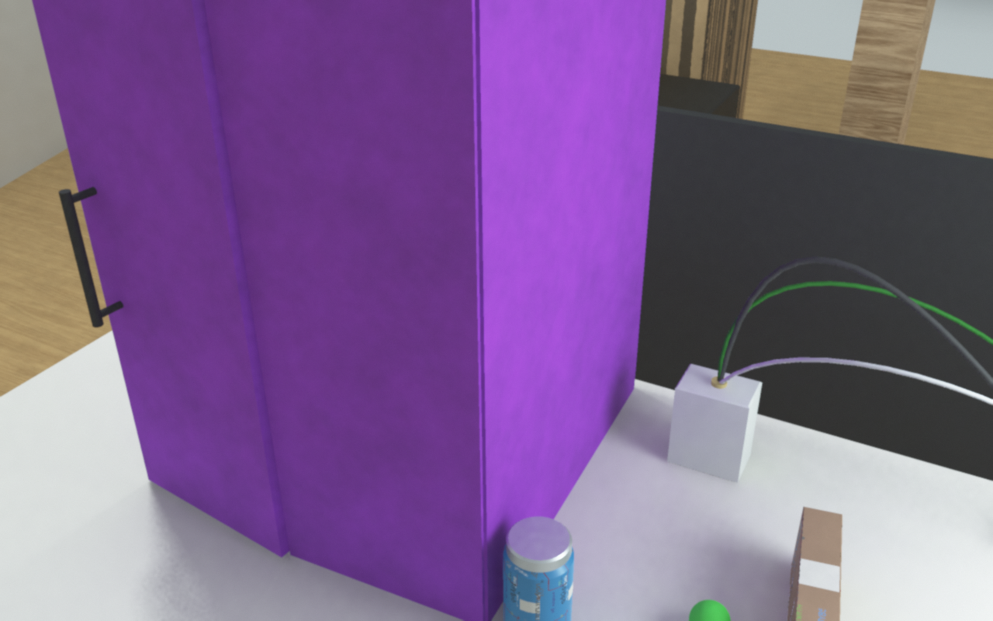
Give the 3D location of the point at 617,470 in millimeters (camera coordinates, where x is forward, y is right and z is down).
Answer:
(1155, 144, 192)

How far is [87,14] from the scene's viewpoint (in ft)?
2.694

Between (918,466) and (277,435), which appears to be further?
(918,466)

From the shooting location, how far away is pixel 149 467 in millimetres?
1125

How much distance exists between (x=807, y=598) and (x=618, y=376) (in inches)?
15.85

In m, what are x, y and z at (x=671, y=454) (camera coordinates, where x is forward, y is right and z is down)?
(1.158, 0.210, 0.173)

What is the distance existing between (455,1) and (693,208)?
0.860m

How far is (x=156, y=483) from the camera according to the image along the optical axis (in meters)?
1.132

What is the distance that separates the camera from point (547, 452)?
1.006m

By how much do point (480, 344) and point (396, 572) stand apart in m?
0.311

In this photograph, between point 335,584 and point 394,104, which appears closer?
point 394,104

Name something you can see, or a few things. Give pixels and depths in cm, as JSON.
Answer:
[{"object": "jar", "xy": [538, 571], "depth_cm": 86.9}]

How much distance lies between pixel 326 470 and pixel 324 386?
10.2cm

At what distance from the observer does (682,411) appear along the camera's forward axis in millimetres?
1122

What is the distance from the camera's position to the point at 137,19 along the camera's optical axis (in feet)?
2.572

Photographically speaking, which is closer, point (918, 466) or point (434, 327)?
point (434, 327)

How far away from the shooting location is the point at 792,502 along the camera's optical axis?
110.5cm

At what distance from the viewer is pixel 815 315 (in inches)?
56.24
